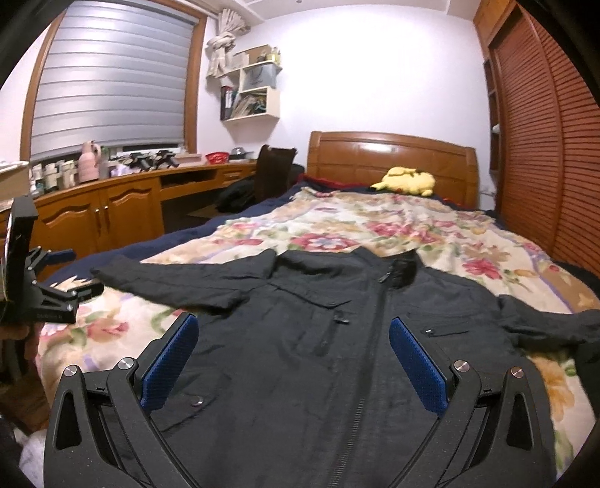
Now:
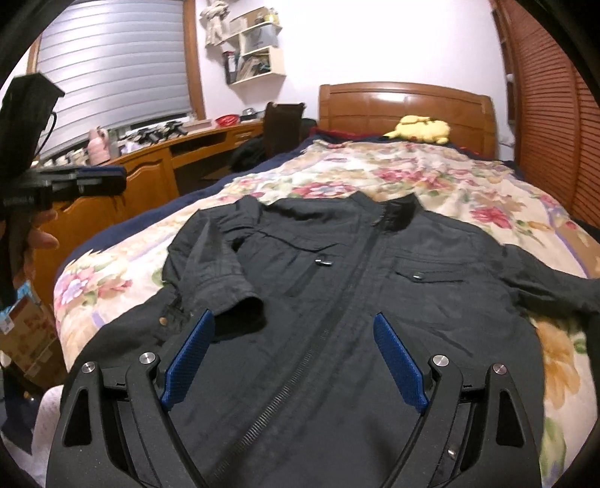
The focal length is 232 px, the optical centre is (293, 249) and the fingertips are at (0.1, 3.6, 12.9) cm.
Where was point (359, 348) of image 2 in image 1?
[397, 401]
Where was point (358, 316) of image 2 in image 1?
[387, 372]
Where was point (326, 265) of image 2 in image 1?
[344, 323]
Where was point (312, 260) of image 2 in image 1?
[330, 317]
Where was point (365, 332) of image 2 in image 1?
[398, 387]
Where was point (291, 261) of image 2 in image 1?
[310, 317]
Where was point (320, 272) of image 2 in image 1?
[340, 330]
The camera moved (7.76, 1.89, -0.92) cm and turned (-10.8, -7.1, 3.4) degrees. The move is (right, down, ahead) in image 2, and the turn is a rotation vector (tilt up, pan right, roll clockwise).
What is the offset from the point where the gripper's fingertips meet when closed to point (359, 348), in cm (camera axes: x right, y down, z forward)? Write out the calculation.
Match in image 1: (397, 401)
Lens distortion: too large to triangulate
Estimated depth ≈ 20.7 cm
Right of the camera ≈ 6.5 cm
Down from the camera ≈ 9.8 cm
Offset = (right, down, depth) - fingertips = (6.5, 9.8, 20.7) - (0.1, 3.6, 12.9) = (6.4, 6.2, 7.8) cm
Is that point where the fingertips would close? no
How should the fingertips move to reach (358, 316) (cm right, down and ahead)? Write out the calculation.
Match in image 1: (387, 372)
Lens distortion: too large to triangulate
Estimated depth ≈ 25.6 cm
Right of the camera ≈ 7.6 cm
Down from the camera ≈ 7.8 cm
Offset = (right, down, depth) - fingertips = (7.6, 7.8, 25.6) - (0.1, 3.6, 12.9) = (7.5, 4.2, 12.7) cm
Is that point where the fingertips would close? no
